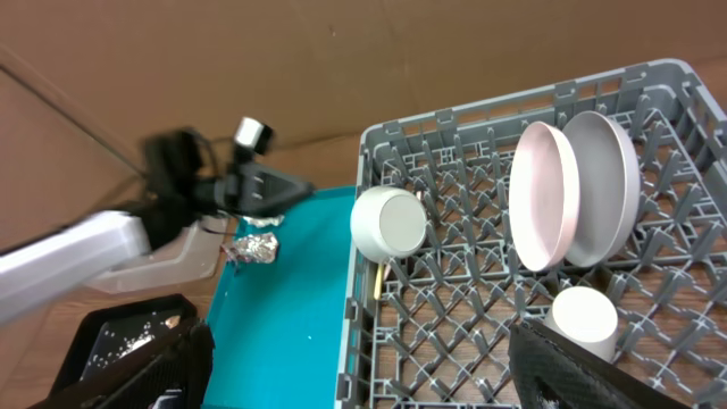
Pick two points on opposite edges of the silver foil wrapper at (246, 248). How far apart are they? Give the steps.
True span ≈ 10.4 cm
Edges: (224, 248), (277, 248)
Span in the image = 277 - 224 = 53 px
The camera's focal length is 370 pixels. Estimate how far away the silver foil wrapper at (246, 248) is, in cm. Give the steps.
Distance from the camera = focal length · true span / span in the image = 370 · 10.4 / 53 = 72.6 cm
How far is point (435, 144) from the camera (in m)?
0.686
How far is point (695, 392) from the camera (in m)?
0.381
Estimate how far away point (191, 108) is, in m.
0.851
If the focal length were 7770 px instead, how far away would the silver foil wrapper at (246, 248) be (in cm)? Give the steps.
Distance from the camera = focal length · true span / span in the image = 7770 · 10.4 / 53 = 1524.7 cm
